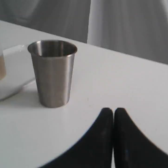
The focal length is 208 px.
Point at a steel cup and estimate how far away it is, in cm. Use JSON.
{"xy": [52, 74], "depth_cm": 37.8}
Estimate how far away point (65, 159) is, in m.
0.065
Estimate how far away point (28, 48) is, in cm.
39.2
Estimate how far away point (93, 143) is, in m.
0.078
